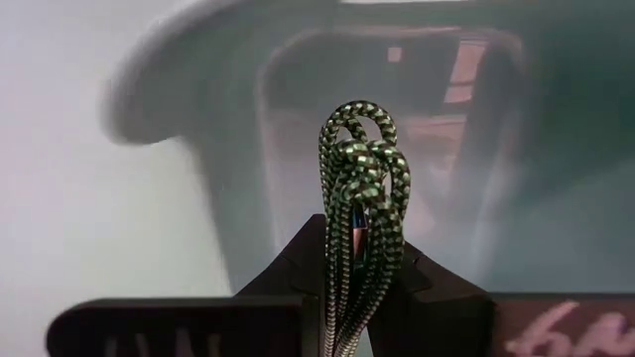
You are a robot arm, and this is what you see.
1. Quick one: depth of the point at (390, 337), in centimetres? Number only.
6.8
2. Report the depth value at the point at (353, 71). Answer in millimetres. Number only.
131
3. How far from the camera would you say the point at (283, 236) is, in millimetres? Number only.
177
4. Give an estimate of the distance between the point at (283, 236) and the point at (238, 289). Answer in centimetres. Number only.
5.5
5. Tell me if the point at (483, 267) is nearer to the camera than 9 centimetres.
Nope
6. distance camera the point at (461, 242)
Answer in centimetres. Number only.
17.3
